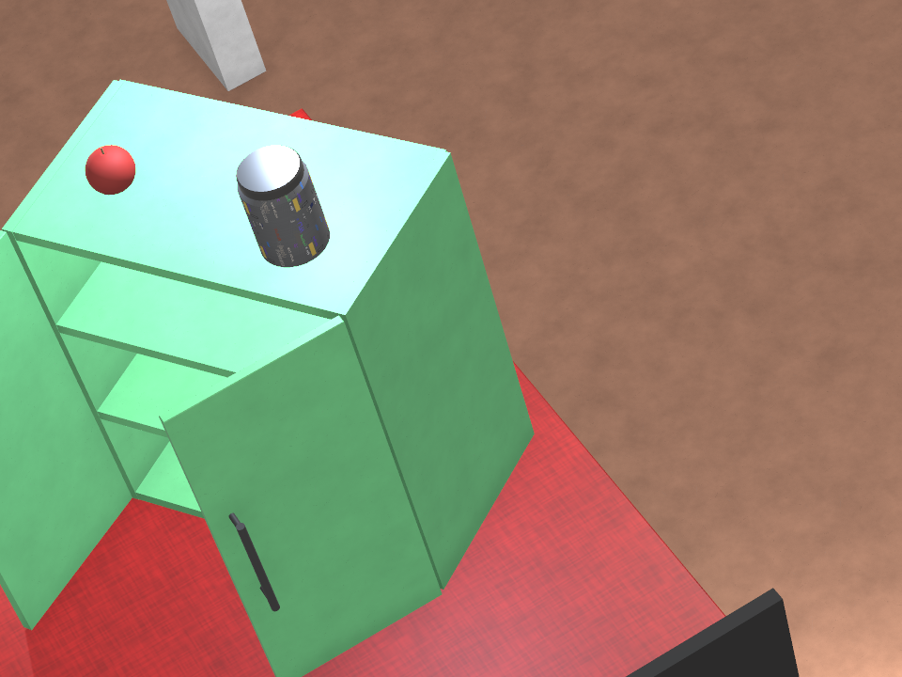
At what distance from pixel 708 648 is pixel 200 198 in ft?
2.666

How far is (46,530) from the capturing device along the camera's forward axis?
369.8 cm

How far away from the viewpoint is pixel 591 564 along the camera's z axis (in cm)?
361.0

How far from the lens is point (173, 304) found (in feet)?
11.692

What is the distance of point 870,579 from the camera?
13.968ft

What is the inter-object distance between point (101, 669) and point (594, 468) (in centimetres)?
69.1

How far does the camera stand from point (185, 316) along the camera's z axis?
139.56 inches

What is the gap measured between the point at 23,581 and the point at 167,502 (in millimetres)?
235

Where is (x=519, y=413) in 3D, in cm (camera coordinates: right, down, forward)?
(8.9, 9.8, 371.7)

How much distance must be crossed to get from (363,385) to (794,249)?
157.7cm

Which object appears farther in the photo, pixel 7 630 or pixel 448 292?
pixel 7 630

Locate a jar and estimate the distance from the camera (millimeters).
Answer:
(282, 206), 3235 millimeters

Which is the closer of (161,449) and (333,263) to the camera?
(333,263)

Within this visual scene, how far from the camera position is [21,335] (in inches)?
139.43

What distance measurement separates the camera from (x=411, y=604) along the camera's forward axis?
360.6cm

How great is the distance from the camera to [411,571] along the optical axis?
11.702ft

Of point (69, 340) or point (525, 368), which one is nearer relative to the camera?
point (69, 340)

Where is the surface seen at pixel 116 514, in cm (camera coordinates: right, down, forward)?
(-45.1, 23.7, 382.4)
